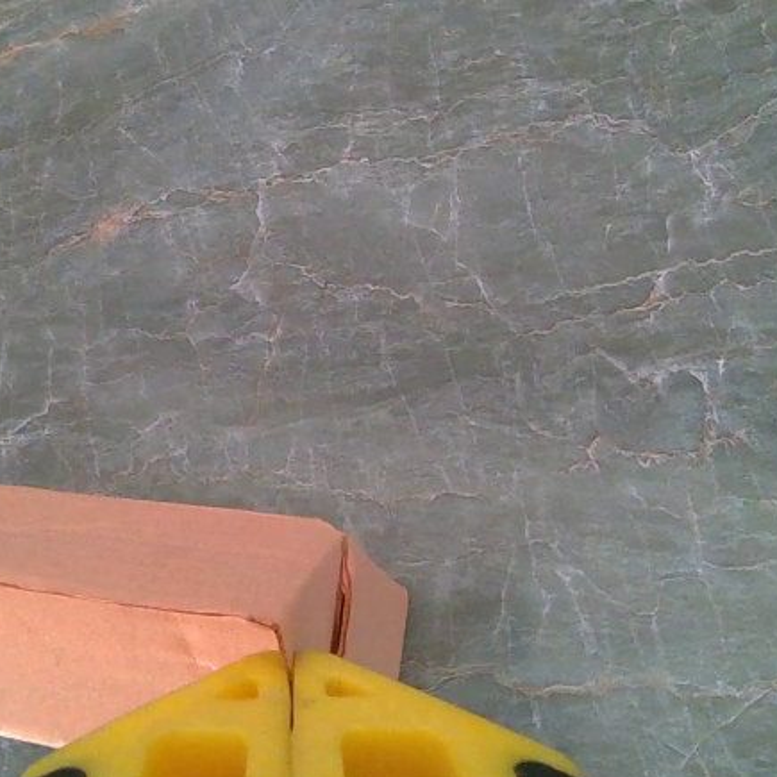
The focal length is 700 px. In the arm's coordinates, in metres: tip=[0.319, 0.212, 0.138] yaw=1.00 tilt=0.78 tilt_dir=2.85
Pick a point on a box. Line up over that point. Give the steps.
Box: pixel (29, 615)
Spot straight below the gripper: (402, 656)
Error right in the picture ≈ -0.046 m
Error up in the picture ≈ 0.009 m
Picture right, in the arm's axes = (cos(yaw), sin(yaw)) = (cos(1.00), sin(1.00)) = (0.540, 0.841)
Picture up, in the arm's axes = (-sin(yaw), cos(yaw)) = (-0.841, 0.540)
Move = error right × picture right + error up × picture up = -0.046 × (0.540, 0.841) + 0.009 × (-0.841, 0.540) = (-0.032, -0.034) m
New position = tip + move = (0.319, 0.212) + (-0.032, -0.034) = (0.287, 0.178) m
Distance to move = √((-0.032)² + (-0.034)²) = 0.047 m
Lined up already (within 0.02 m)? 0.047 ≥ 0.02, so no
